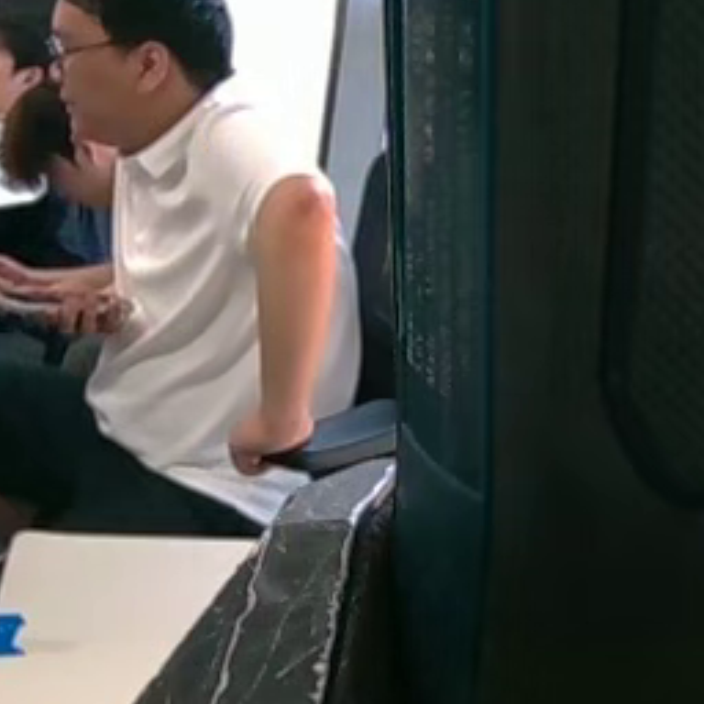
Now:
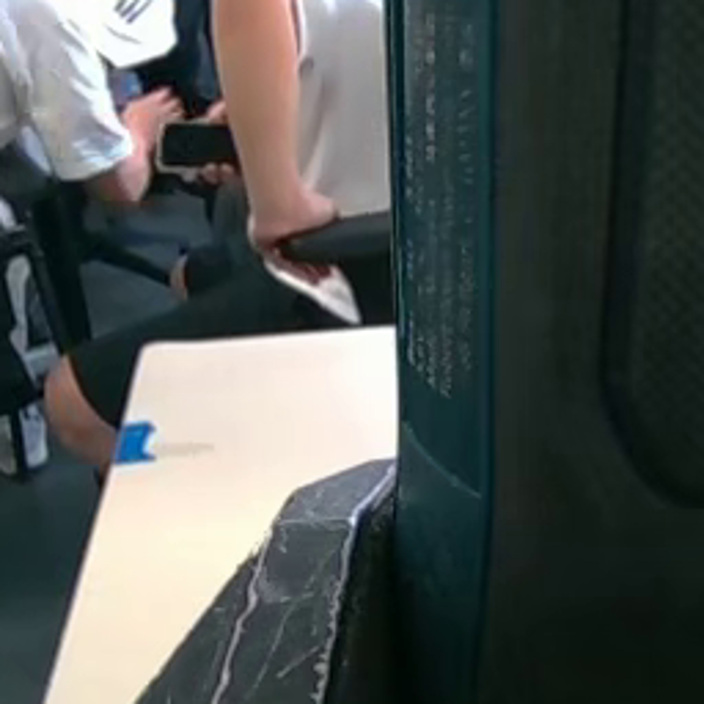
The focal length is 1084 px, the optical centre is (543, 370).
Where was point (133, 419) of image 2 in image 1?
[2, 611]
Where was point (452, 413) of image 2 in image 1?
on the gripper
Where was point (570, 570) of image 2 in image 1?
on the gripper
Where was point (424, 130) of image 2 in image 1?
on the gripper
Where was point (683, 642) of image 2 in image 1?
on the gripper
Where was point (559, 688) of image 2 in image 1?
on the gripper
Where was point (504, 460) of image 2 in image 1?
on the gripper
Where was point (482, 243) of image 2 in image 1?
on the gripper
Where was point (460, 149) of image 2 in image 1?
on the gripper
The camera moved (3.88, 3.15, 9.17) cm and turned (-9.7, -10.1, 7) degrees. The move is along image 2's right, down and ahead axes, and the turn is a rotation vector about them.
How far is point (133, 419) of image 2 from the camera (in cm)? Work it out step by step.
In image 1: (2, 611)
Lens distortion: small
Corrected for the turn = (2, 611) rotated by (9.7, 10.1, -7) degrees = (253, 461)
Disparity in x = 253 − 133 = 120 px
Pixels from centre = 253 − 543 = -290 px
Depth = (focal length × move right − pixels from centre × move ahead) ÷ disparity = (1084 × 3.88 − (-290) × 9.17) ÷ 120 = (4205.92 − (-2659.3)) ÷ 120 = 6865.22 ÷ 120 = 57.2 cm
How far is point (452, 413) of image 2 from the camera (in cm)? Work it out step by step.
In image 1: it moves with the camera, so can't triangulate
Estimated depth ≈ 6.6 cm
